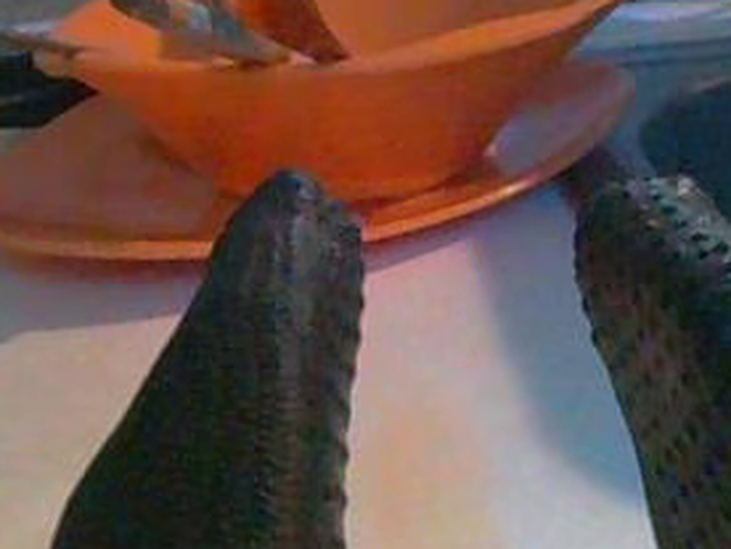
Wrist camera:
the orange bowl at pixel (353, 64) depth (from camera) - 27 centimetres
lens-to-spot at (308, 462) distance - 7 centimetres
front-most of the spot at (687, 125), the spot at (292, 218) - The spot at (292, 218)
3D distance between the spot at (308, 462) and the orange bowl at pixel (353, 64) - 21 centimetres
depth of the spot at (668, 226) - 9 centimetres
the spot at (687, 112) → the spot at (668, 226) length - 37 centimetres
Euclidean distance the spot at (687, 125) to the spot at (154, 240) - 24 centimetres
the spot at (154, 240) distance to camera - 29 centimetres
